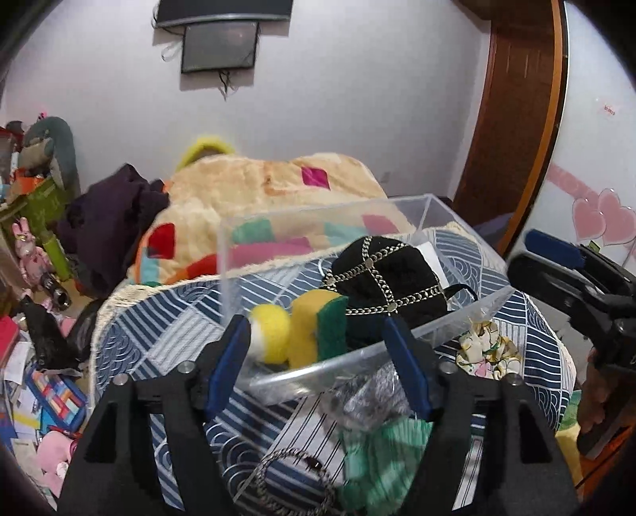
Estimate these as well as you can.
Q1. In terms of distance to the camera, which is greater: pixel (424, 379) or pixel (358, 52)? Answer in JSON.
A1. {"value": "pixel (358, 52)"}

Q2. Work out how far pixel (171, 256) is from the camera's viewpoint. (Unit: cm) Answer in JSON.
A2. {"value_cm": 46.8}

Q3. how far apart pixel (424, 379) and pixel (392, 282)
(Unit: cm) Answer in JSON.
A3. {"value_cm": 12.6}

